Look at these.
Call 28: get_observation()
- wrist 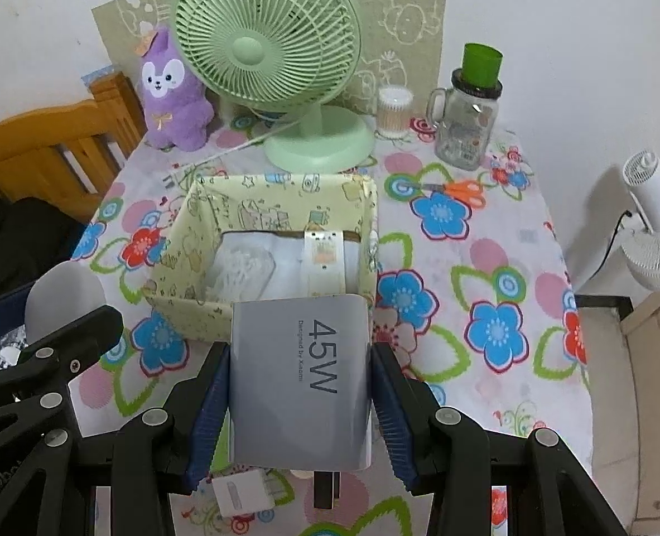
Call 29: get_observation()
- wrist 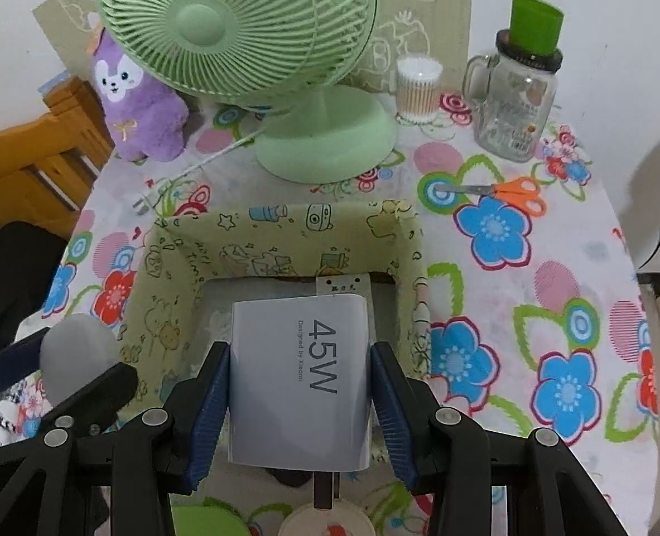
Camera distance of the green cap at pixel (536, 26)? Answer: 0.206m
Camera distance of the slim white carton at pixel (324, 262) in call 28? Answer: 0.360m
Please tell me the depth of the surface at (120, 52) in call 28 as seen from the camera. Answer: 0.452m
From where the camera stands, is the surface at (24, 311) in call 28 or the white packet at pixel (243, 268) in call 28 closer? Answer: the surface at (24, 311) in call 28
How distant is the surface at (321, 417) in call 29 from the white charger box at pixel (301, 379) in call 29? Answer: 0.013m
